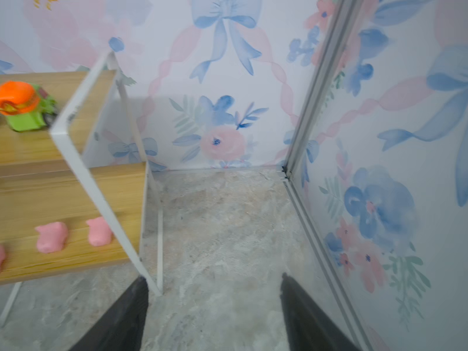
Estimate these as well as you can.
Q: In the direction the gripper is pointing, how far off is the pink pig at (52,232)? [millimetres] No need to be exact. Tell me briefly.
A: About 152 millimeters along the axis.
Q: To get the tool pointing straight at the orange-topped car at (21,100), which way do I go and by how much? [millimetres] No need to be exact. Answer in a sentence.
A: Go 151 millimeters left and 67 millimeters up.
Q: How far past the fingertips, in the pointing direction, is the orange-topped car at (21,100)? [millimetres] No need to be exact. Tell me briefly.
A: About 106 millimeters.
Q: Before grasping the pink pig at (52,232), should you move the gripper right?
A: no
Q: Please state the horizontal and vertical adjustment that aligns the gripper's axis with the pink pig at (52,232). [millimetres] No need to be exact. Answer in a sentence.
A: You'd move 221 millimeters left and 102 millimeters down.
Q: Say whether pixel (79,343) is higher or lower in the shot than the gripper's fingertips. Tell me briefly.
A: Pixel (79,343) is lower in the shot.
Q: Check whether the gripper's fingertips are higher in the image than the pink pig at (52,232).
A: No.
